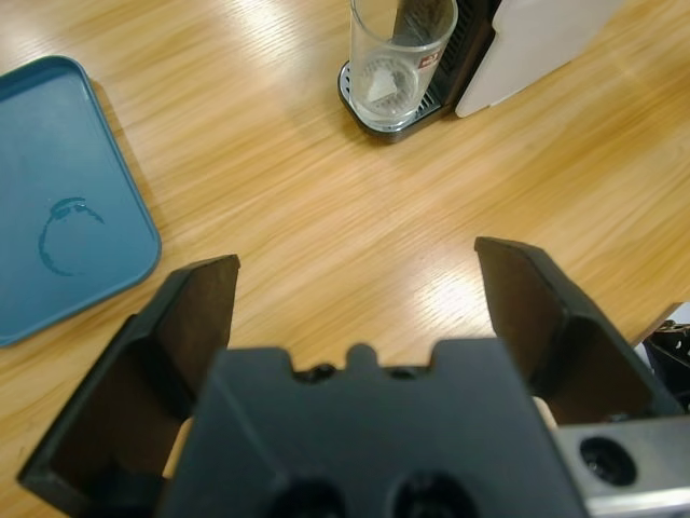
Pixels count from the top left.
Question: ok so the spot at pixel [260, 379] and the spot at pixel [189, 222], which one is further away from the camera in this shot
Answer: the spot at pixel [189, 222]

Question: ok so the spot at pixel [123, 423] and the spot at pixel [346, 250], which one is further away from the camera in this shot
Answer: the spot at pixel [346, 250]

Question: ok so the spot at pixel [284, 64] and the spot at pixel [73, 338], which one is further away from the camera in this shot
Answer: the spot at pixel [284, 64]

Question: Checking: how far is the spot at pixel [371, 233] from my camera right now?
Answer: 29.7 cm

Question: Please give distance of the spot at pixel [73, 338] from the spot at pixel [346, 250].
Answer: 23.7 cm

